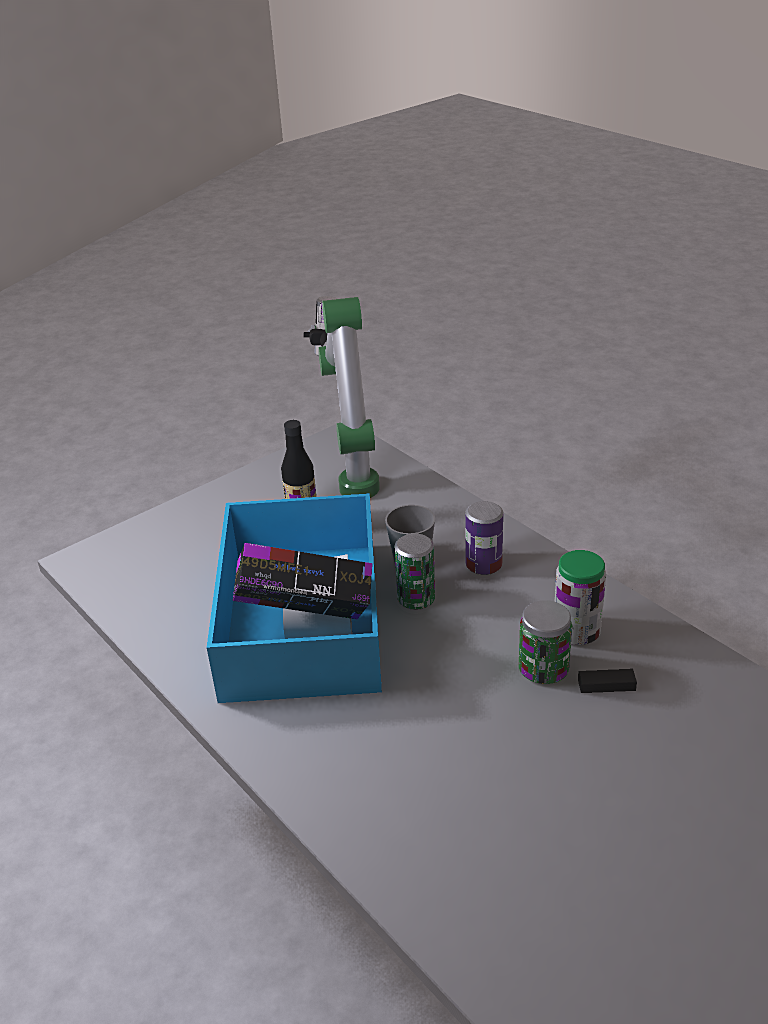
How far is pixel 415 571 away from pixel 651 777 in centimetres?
50.5

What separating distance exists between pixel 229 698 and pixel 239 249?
3.932 m

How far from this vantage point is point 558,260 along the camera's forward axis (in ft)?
16.158

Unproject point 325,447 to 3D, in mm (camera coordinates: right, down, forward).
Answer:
(-126, -139, 2265)

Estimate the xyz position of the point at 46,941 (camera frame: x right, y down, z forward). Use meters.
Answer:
(-0.700, 0.891, 2.187)

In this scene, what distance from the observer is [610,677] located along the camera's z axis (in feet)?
5.390

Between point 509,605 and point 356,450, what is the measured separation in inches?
17.56

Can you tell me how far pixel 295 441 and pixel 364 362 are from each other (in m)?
2.337

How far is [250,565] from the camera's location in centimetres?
160.5

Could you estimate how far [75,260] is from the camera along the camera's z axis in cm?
521.0

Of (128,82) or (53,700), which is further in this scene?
(128,82)

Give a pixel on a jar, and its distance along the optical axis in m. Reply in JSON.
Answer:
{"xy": [545, 642], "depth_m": 1.606}

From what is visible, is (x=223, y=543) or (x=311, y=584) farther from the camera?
(x=223, y=543)

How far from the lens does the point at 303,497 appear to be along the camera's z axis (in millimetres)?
1961

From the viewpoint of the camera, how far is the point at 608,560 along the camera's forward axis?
3.111 metres

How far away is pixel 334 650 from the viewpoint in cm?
161.1

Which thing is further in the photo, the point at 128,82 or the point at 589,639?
the point at 128,82

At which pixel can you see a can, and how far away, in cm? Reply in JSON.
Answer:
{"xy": [484, 537], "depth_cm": 183.7}

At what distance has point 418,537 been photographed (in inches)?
70.45
